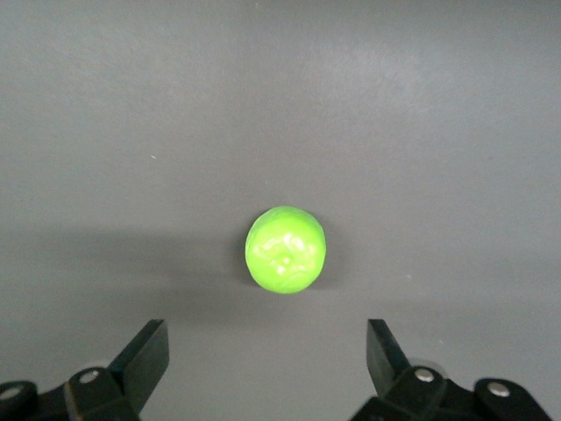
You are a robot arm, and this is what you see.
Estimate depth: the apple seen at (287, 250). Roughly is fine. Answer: Around 29 centimeters
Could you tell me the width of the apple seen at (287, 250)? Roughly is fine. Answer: Around 7 centimeters
